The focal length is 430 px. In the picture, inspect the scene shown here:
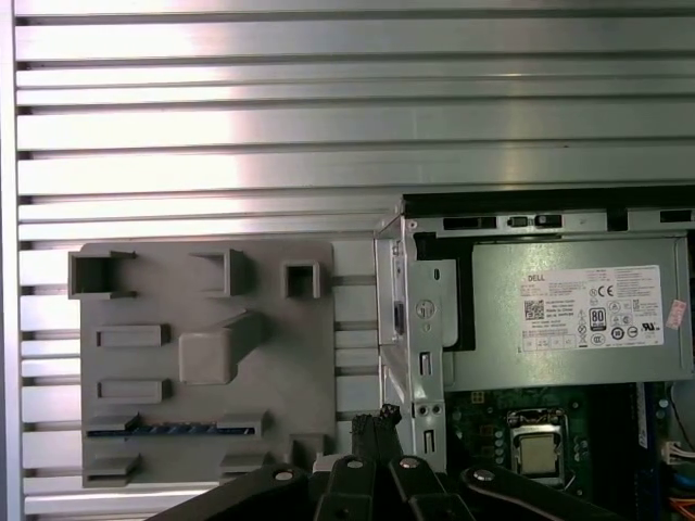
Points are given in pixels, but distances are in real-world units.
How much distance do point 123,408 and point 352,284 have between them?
0.734 feet

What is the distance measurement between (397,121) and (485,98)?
3.25 inches

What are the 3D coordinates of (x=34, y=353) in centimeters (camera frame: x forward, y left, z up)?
(37.4, 27.4, -7.7)

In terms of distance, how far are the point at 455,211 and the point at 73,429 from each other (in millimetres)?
375

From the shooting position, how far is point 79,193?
0.377 m

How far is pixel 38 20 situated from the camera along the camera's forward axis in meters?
0.381

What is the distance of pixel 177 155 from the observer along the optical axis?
1.244 ft

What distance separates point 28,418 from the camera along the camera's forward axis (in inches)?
14.66

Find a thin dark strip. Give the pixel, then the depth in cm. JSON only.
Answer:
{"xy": [175, 428], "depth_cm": 35.7}

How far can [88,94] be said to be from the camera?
1.243ft

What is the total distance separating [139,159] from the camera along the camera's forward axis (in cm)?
37.8

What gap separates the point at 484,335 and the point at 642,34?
1.178 ft

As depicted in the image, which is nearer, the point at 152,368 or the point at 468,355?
the point at 468,355

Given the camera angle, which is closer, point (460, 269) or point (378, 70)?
point (460, 269)

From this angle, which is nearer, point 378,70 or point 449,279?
point 449,279

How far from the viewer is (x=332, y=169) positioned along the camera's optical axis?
1.250 feet

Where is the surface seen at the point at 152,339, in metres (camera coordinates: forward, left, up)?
(0.361, 0.163, -0.061)

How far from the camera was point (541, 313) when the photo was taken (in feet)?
0.736
